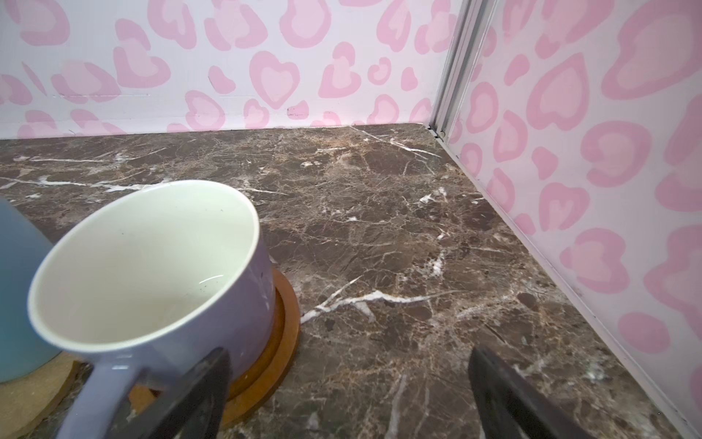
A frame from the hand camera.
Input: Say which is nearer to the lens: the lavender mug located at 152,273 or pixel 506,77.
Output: The lavender mug located at 152,273
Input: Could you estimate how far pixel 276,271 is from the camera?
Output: 20.8cm
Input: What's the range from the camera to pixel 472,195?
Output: 30.4cm
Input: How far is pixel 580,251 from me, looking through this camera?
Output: 27.4cm
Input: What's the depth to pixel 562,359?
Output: 18.2cm
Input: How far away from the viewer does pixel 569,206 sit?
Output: 28.2cm
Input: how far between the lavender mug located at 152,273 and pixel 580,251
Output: 39.9cm
